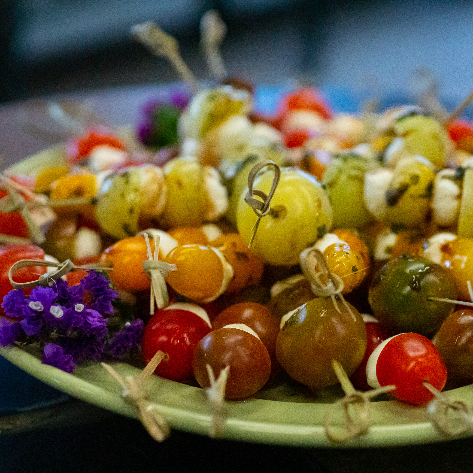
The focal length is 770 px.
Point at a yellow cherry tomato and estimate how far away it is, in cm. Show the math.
Pixel: (196, 272)
Edge pixels: (174, 248), (217, 296)
Apparent size = √((217 - 174)² + (296 - 248)²) = 64 px
Actual size ≈ 1.9 cm
Distance from the camera = focal length · actual size / apparent size = 770 · 1.9 / 64 = 22.9 cm
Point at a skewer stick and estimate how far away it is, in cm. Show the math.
Pixel: (164, 48)
Edge pixels: (139, 24), (198, 89)
Apparent size = √((198 - 139)² + (89 - 24)²) = 88 px
Actual size ≈ 3.7 cm
Distance from the camera = focal length · actual size / apparent size = 770 · 3.7 / 88 = 32.4 cm
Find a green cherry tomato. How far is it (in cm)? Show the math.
Pixel: (286, 216)
Edge pixels: (258, 257), (314, 178)
Apparent size = √((314 - 258)² + (257 - 178)²) = 97 px
Actual size ≈ 3.0 cm
Distance from the camera = focal length · actual size / apparent size = 770 · 3.0 / 97 = 23.8 cm
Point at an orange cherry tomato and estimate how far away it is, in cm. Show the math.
Pixel: (235, 357)
Edge pixels: (195, 346), (268, 376)
Apparent size = √((268 - 195)² + (376 - 346)²) = 79 px
Actual size ≈ 2.2 cm
Distance from the camera = focal length · actual size / apparent size = 770 · 2.2 / 79 = 21.4 cm
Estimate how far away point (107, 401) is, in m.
0.203
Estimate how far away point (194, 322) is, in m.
0.230
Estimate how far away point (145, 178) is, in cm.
26.6
